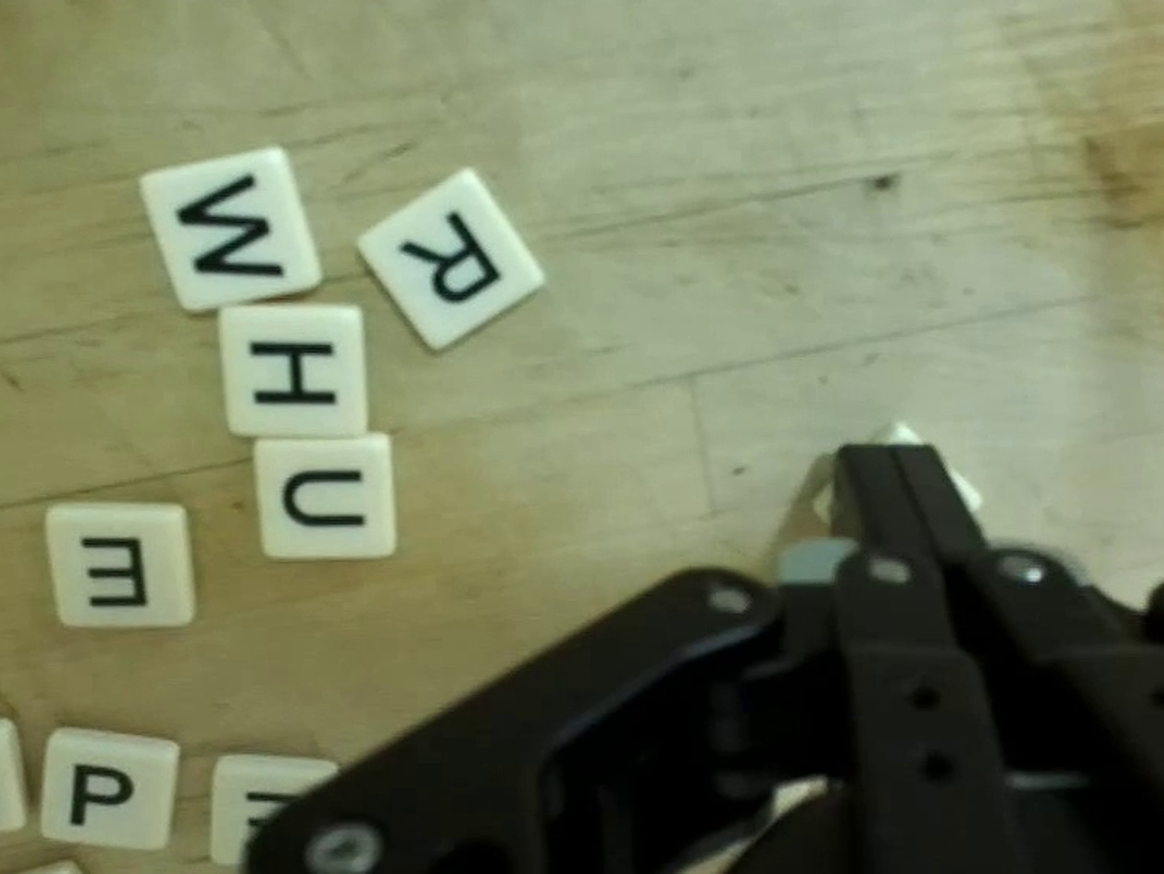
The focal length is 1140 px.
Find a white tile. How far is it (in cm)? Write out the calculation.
Pixel: (454, 266)
Edge pixels: (412, 203), (490, 319)
Size in the image = √((490 - 412)² + (319 - 203)²) = 140 px
True size ≈ 1.8 cm
Depth = focal length · true size / size in the image = 1140 · 1.8 / 140 = 14.7 cm
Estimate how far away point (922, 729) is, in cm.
9.3
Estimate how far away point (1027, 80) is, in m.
0.157
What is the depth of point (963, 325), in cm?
16.8
